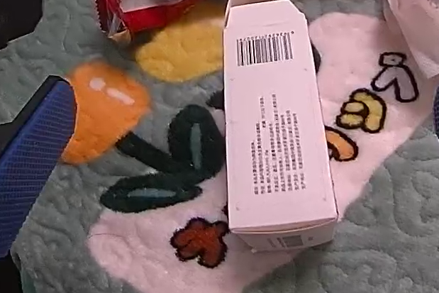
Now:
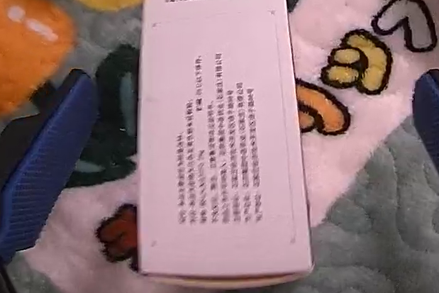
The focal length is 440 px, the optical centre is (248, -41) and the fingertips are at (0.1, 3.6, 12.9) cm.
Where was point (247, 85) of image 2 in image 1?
[293, 111]
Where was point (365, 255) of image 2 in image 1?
[373, 241]
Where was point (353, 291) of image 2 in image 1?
[366, 267]
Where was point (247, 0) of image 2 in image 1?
[289, 63]
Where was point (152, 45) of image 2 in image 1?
[231, 91]
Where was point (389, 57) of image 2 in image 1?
[384, 107]
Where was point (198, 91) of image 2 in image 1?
[263, 116]
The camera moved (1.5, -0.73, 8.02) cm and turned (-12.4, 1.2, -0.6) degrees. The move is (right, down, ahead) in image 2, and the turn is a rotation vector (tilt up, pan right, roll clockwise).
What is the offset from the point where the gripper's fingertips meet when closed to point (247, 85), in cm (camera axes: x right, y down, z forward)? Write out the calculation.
In image 1: (293, 111)
Lens distortion: too large to triangulate
Depth ≈ 11.1 cm
Right of the camera = (x − centre x) × depth / focal length = (247 − 248) × 11.1 / 440 = 0.0 cm
Down from the camera = (y − centre y) × depth / focal length = (85 − (-41)) × 11.1 / 440 = 3.2 cm
Offset = (right, down, depth) − fingertips = (0.0, 3.2, 11.1) − (0.1, 3.6, 12.9) = (-0.1, -0.4, -1.8) cm
Is that point where the fingertips would close? yes
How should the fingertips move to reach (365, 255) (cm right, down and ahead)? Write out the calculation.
In image 1: (373, 241)
Lens distortion: significant, but it mostly cancels in the depth
Without the rotation = (373, 241) rotated by (12.4, -1.2, 0.6) degrees = (349, 121)
Shift in y = 121 − 255 = -134 px
Pixels from centre = 121 − (-41) = 162 px
Depth = (focal length × move down − pixels from centre × move ahead) / shift = (440 × (-0.73) − 162 × 8.02) / (-134) = (-321.2 − 1299.24) / (-134) = -1620.44 / (-134) = 12.1 cm
Right of the camera ≈ 4.0 cm
Down from the camera ≈ 10.1 cm
Offset = (right, down, depth) − fingertips = (4.0, 10.1, 12.1) − (0.1, 3.6, 12.9) = (3.9, 6.5, -0.8) cm
Is that point where the fingertips would close? no
